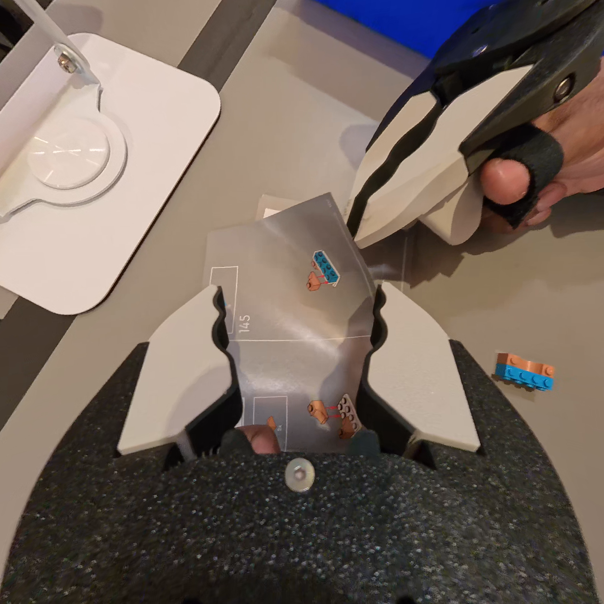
From the viewpoint of this photo, the surface at (380,210) is 124mm away.
Of the surface at (263,293) and the surface at (383,341), nearest the camera position is the surface at (383,341).
The photo places the surface at (202,386) at a depth of 72mm.
Along the camera's viewing axis, the surface at (159,416) is 64mm out.
Out of the surface at (337,13) and the surface at (543,278), closest to the camera is the surface at (543,278).
A string stretched from the surface at (380,210) to the surface at (202,386) would measure 109mm.
Straight-line distance, the surface at (337,13) to the surface at (383,341): 327mm.
